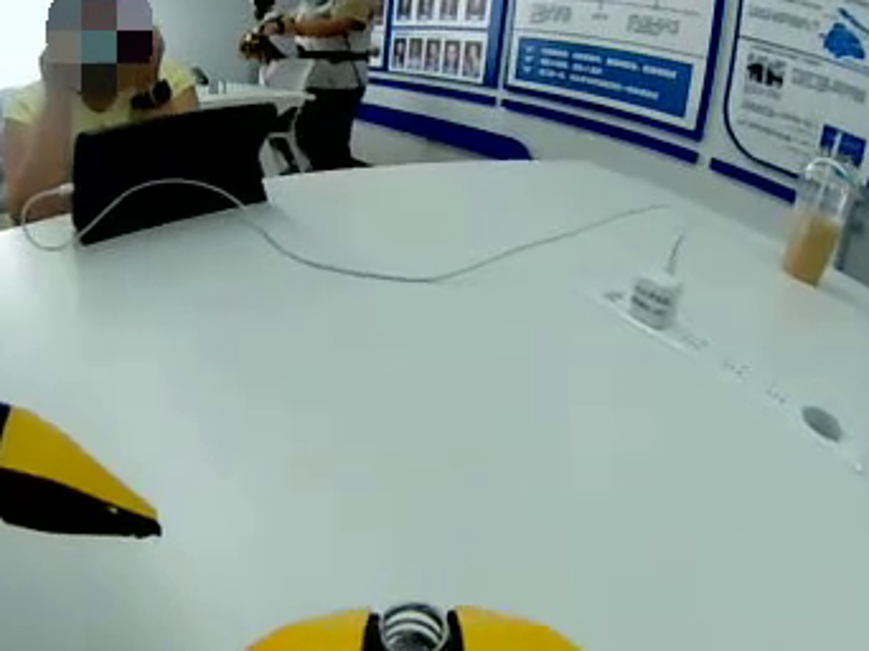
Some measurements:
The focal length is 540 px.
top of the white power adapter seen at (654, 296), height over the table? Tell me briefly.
Its top is 0.040 meters up.
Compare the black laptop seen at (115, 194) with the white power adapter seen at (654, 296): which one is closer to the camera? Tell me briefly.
The white power adapter is closest.
